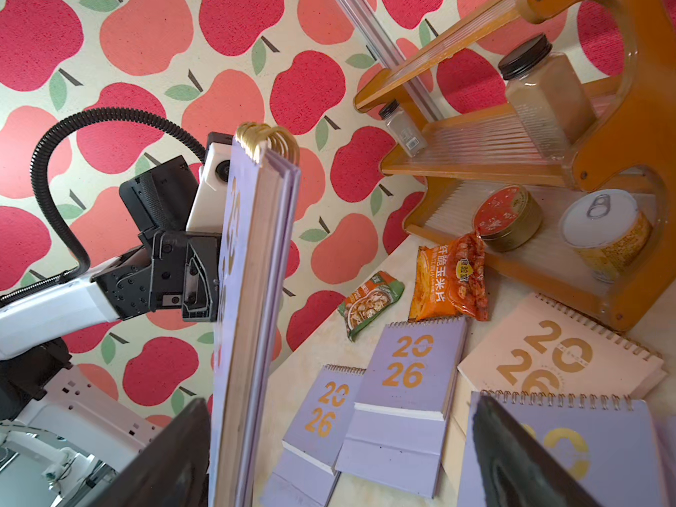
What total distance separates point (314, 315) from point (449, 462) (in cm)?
54.3

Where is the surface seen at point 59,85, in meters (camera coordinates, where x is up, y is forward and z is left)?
(0.315, 0.648, 0.558)

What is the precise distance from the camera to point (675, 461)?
262 millimetres

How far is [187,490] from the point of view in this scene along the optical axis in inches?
3.59

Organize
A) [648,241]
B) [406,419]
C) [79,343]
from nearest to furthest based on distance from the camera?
1. [648,241]
2. [406,419]
3. [79,343]

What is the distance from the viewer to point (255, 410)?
0.353 ft

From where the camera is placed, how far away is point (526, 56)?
0.923ft

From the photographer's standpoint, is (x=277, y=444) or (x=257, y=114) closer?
(x=277, y=444)

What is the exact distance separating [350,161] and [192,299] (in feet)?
2.015

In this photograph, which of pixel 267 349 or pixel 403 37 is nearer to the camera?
pixel 267 349

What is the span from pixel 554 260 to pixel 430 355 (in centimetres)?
20.6

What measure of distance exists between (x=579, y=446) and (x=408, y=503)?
0.187m

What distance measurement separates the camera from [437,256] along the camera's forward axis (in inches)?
21.36

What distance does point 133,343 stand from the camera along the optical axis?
2.681ft

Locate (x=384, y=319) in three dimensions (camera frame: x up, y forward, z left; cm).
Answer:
(-11.4, 65.1, -8.8)

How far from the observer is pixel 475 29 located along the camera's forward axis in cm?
31.6

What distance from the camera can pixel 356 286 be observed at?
34.98 inches

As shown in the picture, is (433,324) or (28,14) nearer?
(433,324)

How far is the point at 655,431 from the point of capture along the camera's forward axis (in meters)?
0.263

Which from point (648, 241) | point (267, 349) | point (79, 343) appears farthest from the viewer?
point (79, 343)

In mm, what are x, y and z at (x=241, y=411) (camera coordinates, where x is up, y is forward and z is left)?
(-45, 107, 30)

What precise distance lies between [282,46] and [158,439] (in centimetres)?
78.2

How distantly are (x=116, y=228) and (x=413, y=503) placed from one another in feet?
2.418
